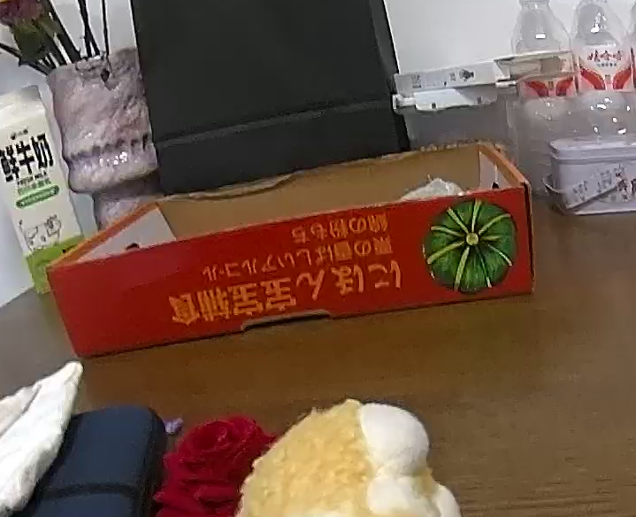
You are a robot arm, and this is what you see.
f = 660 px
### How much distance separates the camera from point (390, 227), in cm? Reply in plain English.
About 39.8 cm.

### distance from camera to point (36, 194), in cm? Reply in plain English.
That's 68.5 cm.

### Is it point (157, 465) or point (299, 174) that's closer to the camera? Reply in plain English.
It looks like point (157, 465) is nearer.

